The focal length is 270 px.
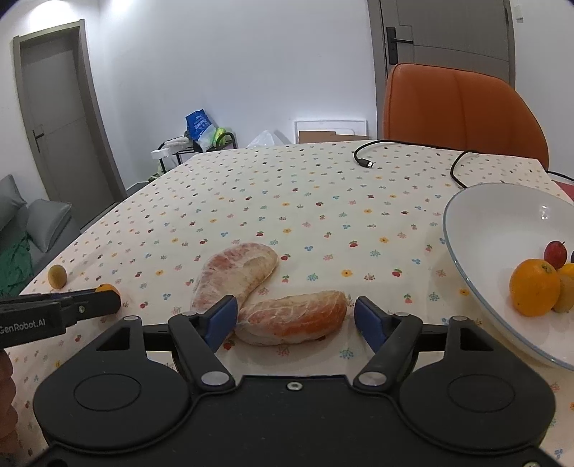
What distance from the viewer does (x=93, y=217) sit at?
7.043 ft

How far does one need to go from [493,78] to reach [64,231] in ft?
6.508

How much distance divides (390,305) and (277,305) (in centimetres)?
7.4

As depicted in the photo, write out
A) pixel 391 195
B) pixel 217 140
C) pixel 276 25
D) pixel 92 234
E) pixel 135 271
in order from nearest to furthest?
pixel 135 271
pixel 391 195
pixel 92 234
pixel 276 25
pixel 217 140

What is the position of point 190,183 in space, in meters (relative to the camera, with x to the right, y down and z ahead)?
(-0.167, -0.086, 0.399)

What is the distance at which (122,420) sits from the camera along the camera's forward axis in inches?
1.41

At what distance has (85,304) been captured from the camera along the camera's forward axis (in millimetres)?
150

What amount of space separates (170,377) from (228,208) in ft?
0.887

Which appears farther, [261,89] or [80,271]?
[261,89]

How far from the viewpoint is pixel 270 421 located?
1.73 inches

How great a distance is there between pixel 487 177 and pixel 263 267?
12.89 inches

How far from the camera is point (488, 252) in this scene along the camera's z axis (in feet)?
0.591

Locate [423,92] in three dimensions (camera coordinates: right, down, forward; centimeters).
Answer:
(27.4, -31.0, 46.5)

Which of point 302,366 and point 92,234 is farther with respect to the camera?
point 92,234

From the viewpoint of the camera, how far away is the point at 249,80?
1578 mm

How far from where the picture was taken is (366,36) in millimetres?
1199

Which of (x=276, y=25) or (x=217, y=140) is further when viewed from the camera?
(x=217, y=140)

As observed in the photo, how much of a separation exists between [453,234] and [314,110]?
1641 millimetres

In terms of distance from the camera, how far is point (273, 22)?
4.231 feet

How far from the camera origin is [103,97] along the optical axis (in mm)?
1873

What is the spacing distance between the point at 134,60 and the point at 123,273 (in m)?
2.478

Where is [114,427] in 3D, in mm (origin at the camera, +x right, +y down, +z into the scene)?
(-35, 37, 33)

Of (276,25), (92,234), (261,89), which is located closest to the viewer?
(92,234)
